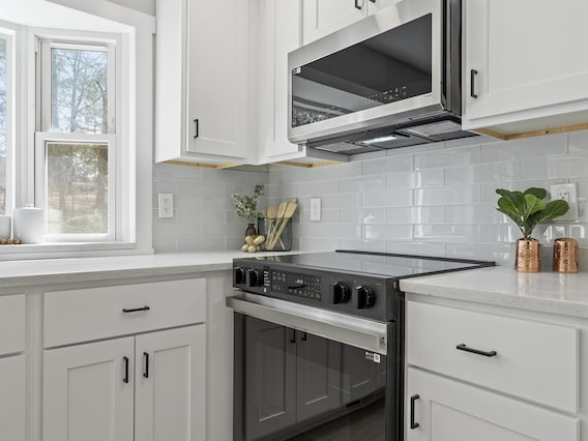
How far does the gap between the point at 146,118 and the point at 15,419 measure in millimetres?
1498

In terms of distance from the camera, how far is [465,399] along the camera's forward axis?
1.18 m

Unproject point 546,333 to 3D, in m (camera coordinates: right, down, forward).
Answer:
(0.59, 0.26, 1.04)

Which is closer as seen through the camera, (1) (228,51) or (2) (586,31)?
(2) (586,31)

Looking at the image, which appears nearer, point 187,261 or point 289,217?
point 187,261

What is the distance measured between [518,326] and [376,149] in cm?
122

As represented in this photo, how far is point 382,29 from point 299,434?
4.84 feet

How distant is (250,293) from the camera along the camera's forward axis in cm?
183

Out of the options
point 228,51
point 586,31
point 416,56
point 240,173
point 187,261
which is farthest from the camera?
point 240,173

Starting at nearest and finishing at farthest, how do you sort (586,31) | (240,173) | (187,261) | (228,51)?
(586,31) → (187,261) → (228,51) → (240,173)

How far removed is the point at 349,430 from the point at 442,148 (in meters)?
1.19

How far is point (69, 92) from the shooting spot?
234 centimetres

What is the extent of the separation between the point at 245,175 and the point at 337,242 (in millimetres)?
757

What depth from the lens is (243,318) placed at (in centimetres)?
187

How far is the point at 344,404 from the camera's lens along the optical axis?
144 centimetres

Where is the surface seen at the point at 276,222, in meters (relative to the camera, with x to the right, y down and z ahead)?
(-0.10, 0.01, 2.53)

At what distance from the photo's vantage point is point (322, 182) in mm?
2462

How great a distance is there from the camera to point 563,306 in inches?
39.5

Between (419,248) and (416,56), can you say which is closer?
(416,56)

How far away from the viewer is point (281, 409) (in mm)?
1676

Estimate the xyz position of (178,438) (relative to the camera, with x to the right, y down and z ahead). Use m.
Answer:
(-0.46, 0.87, 1.80)

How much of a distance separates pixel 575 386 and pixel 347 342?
613 millimetres

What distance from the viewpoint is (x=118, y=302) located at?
1.64 m
